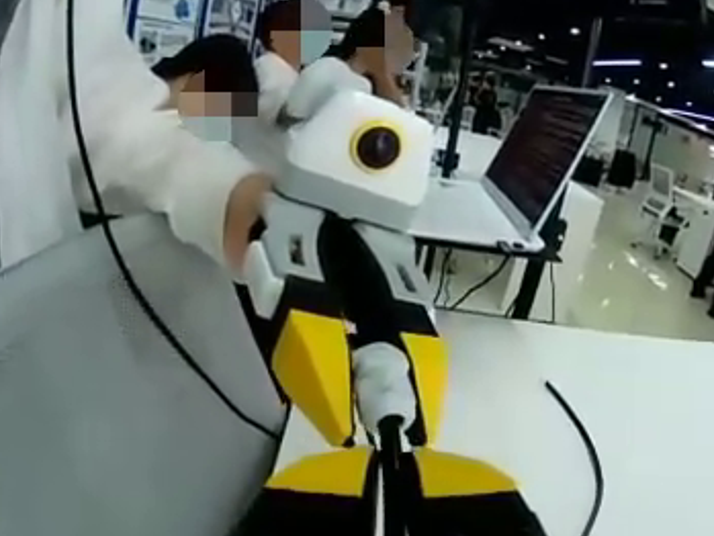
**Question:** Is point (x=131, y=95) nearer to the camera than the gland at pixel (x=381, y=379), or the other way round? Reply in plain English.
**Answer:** The closer one is the gland at pixel (x=381, y=379).

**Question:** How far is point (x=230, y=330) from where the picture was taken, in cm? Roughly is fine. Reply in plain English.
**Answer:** Around 38 cm.

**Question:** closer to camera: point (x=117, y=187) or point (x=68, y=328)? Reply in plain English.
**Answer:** The closer one is point (x=68, y=328).

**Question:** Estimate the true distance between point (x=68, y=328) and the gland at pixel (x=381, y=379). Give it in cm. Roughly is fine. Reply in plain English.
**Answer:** Around 20 cm.

